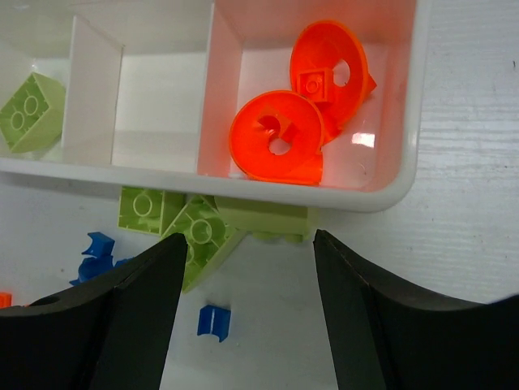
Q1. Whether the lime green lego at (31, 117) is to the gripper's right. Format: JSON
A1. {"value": false}

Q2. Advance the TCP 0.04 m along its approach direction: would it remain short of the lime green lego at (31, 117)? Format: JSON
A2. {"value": true}

